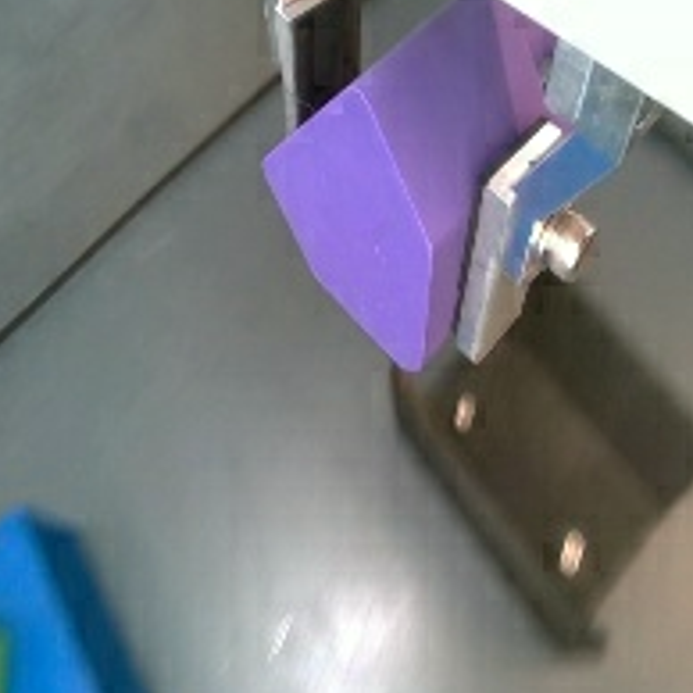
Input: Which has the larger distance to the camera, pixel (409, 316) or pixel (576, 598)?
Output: pixel (576, 598)
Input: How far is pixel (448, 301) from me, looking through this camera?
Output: 130 mm
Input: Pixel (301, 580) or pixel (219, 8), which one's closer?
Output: pixel (301, 580)
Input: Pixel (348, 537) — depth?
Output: 306 mm
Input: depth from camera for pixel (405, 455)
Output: 315 mm
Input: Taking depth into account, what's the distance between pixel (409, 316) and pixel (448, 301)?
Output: 10 mm
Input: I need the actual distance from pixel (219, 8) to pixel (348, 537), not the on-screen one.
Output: 274 mm
